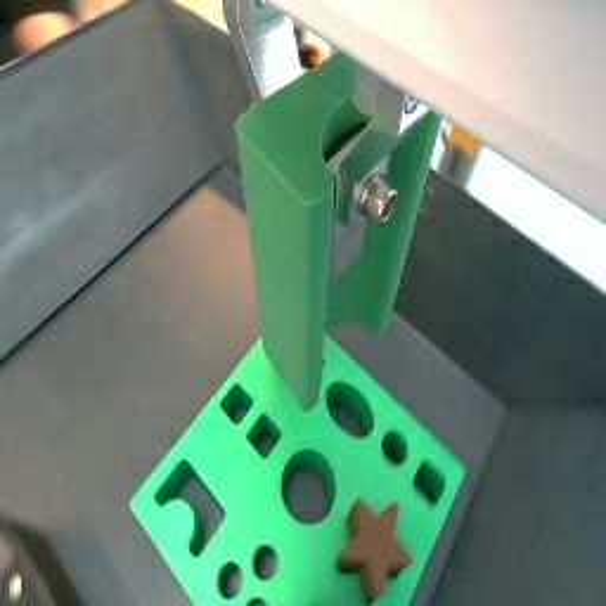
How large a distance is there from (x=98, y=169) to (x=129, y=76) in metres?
0.111

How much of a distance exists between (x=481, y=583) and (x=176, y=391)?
0.348 meters

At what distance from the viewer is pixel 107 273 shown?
510mm

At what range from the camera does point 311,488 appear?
0.393 meters

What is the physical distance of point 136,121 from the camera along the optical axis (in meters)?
0.530

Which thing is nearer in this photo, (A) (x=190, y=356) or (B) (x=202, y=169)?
(A) (x=190, y=356)

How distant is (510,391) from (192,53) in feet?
1.803

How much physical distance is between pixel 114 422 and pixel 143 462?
5.2cm

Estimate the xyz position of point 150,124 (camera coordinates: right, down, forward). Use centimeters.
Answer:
(-21.5, -19.8, 54.1)

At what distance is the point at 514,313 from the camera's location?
390 millimetres

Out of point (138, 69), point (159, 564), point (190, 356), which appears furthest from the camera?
point (138, 69)

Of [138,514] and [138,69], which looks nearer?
[138,514]

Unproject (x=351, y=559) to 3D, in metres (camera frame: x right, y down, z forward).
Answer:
(0.042, 0.148, 0.281)

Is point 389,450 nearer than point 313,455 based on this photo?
No

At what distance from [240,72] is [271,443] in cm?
36.3

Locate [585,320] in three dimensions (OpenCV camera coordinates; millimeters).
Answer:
(276, 13, 349)

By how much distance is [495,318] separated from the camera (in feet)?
1.332

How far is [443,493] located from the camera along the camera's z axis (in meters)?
0.350

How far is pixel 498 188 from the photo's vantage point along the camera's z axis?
1.517 feet

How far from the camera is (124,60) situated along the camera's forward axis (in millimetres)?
518

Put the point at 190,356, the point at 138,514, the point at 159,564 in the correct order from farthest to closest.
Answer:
the point at 190,356 > the point at 159,564 > the point at 138,514

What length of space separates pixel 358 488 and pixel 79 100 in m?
0.503

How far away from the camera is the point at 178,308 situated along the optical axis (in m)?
0.488
